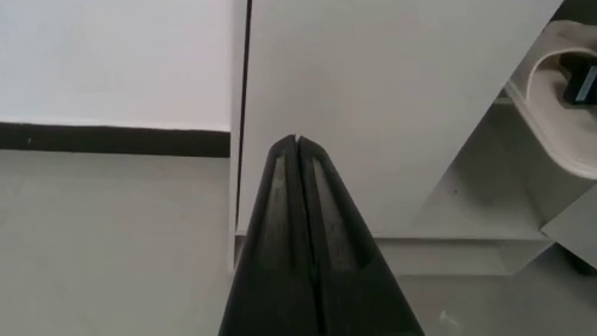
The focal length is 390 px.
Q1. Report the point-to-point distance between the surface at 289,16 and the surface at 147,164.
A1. Around 49.0 cm, point to point.

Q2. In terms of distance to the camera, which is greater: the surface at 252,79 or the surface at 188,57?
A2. The surface at 188,57 is more distant.

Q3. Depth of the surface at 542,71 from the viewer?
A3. That's 41.0 cm.

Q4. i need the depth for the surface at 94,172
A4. Roughly 65.6 cm.

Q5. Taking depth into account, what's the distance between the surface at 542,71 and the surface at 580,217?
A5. The distance is about 24.8 cm.

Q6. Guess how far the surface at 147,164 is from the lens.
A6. 67.7 cm or so.

